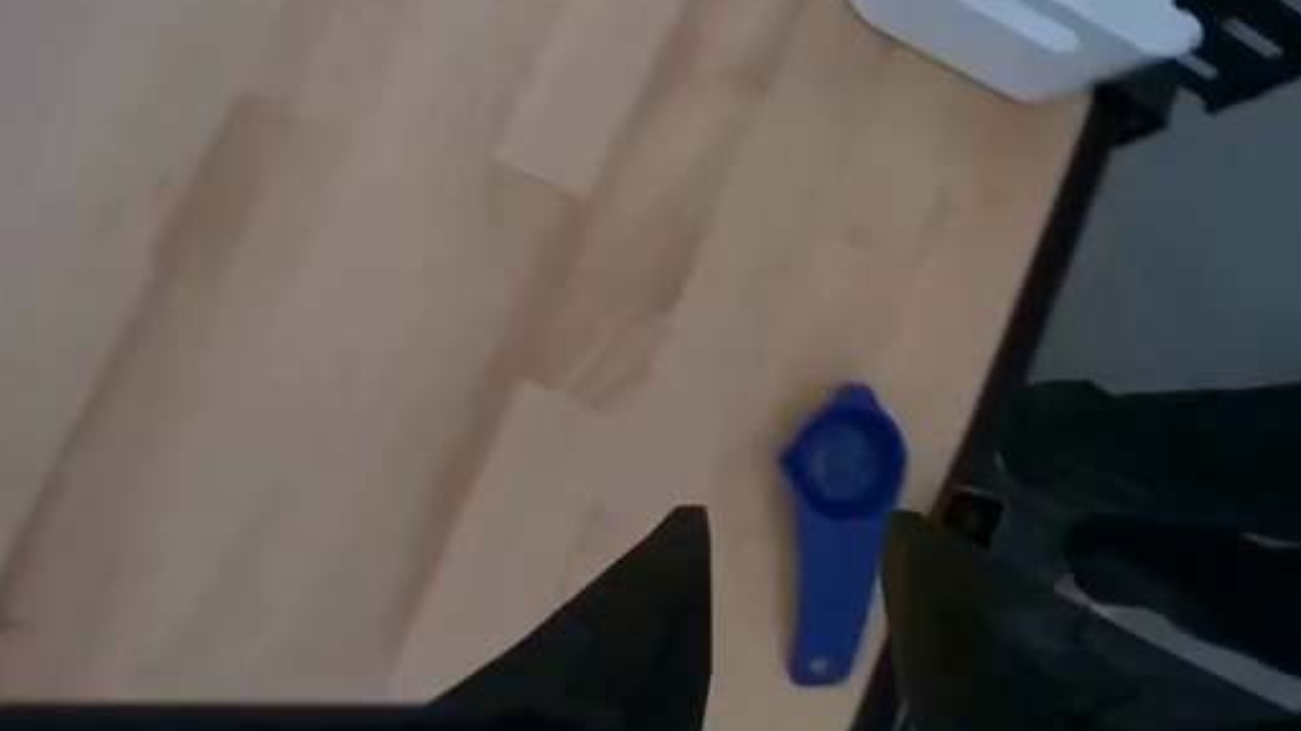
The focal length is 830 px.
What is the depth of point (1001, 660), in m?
0.072
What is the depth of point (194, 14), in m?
0.307
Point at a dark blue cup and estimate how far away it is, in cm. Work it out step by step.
Position in the image: (831, 515)
Opposite edges: (842, 388), (842, 681)
Size in the image = 681 - 388 = 293 px
True size ≈ 13.2 cm
Depth = focal length · true size / size in the image = 830 · 13.2 / 293 = 37.4 cm
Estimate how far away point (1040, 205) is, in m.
0.402
